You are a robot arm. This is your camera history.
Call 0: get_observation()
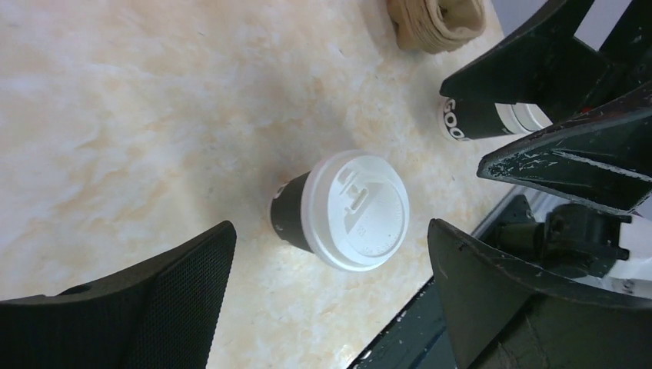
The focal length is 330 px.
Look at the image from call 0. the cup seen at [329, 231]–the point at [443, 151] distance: 12.3 inches
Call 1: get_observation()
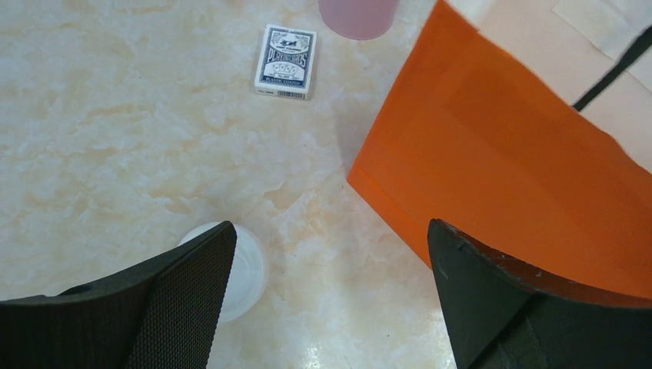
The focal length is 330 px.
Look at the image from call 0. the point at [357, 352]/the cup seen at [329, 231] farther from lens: the point at [357, 352]
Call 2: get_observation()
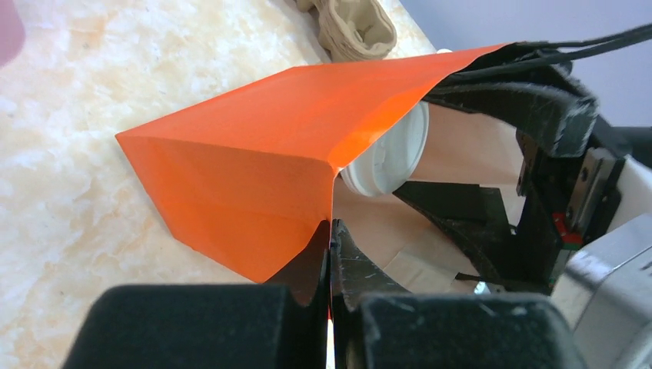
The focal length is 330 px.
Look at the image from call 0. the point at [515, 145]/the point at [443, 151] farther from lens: the point at [443, 151]
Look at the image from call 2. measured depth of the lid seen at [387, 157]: 9.3 inches
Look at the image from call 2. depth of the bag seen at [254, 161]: 6.0 inches
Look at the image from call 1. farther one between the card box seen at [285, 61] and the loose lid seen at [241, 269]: the card box
